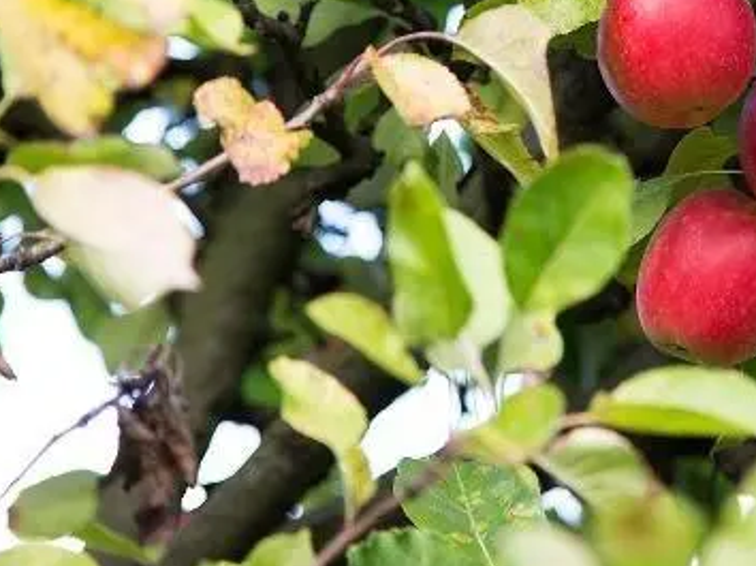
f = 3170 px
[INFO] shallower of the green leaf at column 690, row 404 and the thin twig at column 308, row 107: the green leaf
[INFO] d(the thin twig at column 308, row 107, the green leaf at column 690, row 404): 0.30 metres
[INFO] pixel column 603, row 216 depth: 1.02 metres
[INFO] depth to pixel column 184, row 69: 1.93 metres
